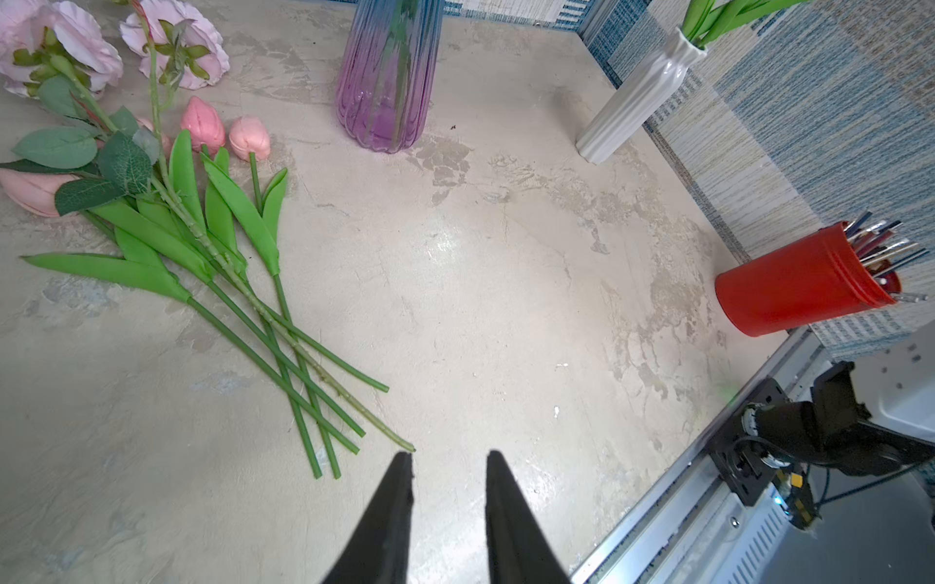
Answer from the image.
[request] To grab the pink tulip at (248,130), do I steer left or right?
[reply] Left
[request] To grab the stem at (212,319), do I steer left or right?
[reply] Left
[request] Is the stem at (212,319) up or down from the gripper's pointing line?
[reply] Down
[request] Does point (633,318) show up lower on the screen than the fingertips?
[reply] No
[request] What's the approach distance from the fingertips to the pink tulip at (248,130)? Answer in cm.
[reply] 27.5 cm
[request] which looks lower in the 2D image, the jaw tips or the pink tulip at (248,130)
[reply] The jaw tips
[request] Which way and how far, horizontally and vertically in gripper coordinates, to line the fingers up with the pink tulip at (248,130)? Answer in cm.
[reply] Left by 19.2 cm, up by 6.9 cm
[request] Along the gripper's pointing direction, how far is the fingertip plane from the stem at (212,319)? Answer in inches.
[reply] 6.2 in
